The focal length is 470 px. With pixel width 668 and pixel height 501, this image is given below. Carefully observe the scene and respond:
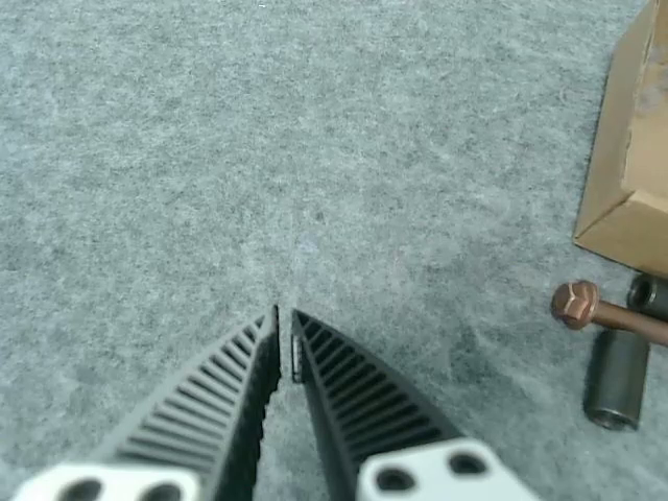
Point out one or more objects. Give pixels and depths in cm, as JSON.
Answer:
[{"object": "sleeve", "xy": [615, 376], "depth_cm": 16.7}]

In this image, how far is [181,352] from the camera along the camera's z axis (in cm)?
17.6

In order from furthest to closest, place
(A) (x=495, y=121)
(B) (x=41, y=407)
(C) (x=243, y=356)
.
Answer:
(A) (x=495, y=121) > (B) (x=41, y=407) > (C) (x=243, y=356)

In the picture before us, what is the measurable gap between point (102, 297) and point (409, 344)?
0.120 m

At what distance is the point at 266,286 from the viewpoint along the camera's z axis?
0.188m

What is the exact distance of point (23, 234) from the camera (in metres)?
0.199

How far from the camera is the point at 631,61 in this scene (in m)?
0.228

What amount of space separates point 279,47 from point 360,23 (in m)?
0.049

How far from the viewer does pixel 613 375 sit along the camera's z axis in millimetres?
167

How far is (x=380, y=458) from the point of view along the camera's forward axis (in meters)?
0.077

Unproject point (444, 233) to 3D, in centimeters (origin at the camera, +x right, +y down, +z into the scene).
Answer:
(4.8, -0.9, 20.4)

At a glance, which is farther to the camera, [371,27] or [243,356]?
[371,27]

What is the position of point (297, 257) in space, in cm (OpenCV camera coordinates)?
(-1.4, 0.1, 19.6)

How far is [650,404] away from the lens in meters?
0.171

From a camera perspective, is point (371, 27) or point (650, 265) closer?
point (650, 265)

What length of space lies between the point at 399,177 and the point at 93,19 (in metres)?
0.196

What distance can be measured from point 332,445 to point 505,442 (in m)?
0.099

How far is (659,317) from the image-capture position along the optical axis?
0.183 meters
